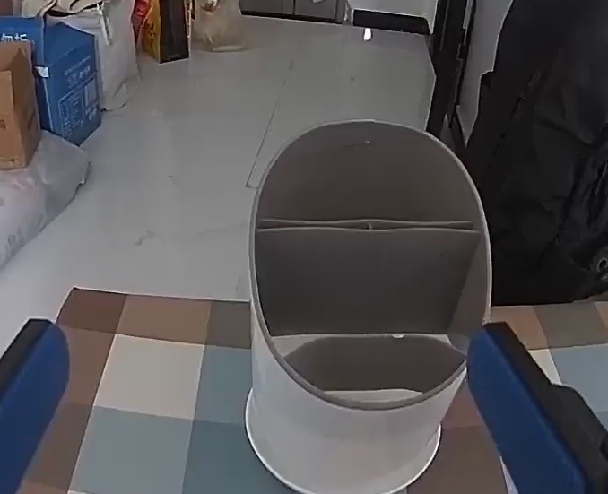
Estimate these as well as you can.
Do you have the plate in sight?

No.

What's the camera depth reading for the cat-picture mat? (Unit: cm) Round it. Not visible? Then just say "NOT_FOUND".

NOT_FOUND

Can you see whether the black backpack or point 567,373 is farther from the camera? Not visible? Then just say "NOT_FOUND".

The black backpack lies farther out.

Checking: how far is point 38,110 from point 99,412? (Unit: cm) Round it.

I'd say 92 centimetres.

